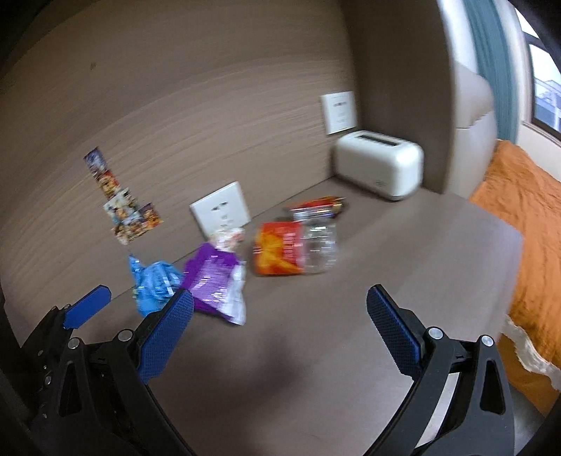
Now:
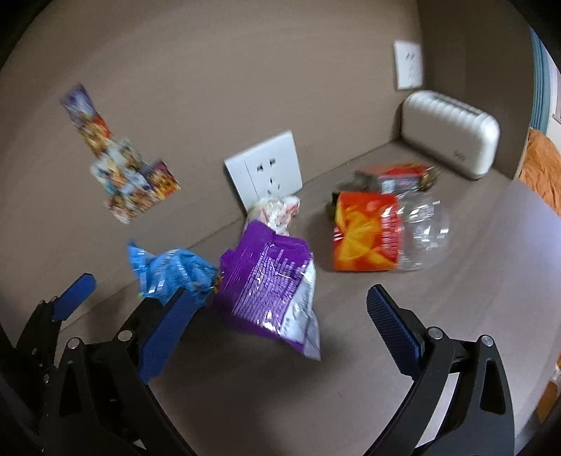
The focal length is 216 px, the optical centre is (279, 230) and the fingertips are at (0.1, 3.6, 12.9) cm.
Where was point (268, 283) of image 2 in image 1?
[212, 279]
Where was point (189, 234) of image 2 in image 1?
[167, 252]
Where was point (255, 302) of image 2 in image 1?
[203, 289]
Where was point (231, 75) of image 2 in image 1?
[195, 145]
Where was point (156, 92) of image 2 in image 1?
[146, 157]
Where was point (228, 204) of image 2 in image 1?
[194, 233]
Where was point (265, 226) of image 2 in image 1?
[211, 245]
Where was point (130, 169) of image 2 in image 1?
[130, 208]
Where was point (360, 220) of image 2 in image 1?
[273, 240]
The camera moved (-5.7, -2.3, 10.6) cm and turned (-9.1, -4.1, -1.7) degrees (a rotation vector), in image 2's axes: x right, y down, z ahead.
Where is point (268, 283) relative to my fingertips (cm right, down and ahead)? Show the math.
In image 1: (212, 279)
Lens distortion: small
With the camera's turn undone = (212, 279) rotated by (9.1, 4.1, 1.7) degrees = (229, 242)
Shift in y = 242 - 283 = -41 px
Pixels from centre = 242 - 230 = 12 px
Depth = (focal length × move down - pixels from centre × move ahead) / shift = (216 × (-2.3) - 12 × 10.6) / (-41) = (-496.8 - 127.2) / (-41) = -624 / (-41) = 15.2 cm
Right of the camera = (x - centre x) × depth / focal length = (268 - 279) × 15.2 / 216 = -0.8 cm
Down from the camera = (y - centre y) × depth / focal length = (283 - 230) × 15.2 / 216 = 3.7 cm
From the fingertips = (right, down, depth) - fingertips = (-0.8, 3.7, 15.2) - (0.1, 3.6, 12.9) = (-0.9, 0.1, 2.3) cm
Is that point where the fingertips would close? no
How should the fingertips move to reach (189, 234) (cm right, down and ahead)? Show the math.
In image 1: (167, 252)
Lens distortion: too large to triangulate
Estimated depth ≈ 26.0 cm
Right of the camera ≈ -11.6 cm
Down from the camera ≈ 0.5 cm
From the fingertips = (right, down, depth) - fingertips = (-11.6, 0.5, 26.0) - (0.1, 3.6, 12.9) = (-11.7, -3.1, 13.1) cm
Is that point where the fingertips would close? no
